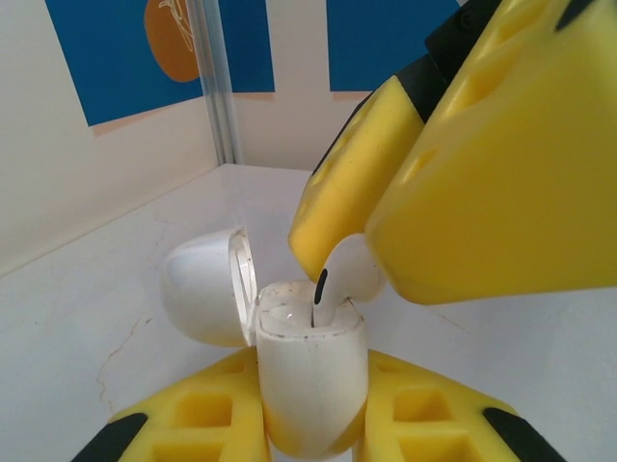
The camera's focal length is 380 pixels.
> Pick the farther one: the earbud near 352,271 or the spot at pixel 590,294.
spot at pixel 590,294
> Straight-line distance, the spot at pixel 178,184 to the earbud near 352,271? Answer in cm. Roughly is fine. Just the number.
68
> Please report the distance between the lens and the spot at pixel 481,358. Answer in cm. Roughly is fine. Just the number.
28
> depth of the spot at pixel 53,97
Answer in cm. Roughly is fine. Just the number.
49
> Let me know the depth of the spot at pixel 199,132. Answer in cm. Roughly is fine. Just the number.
73
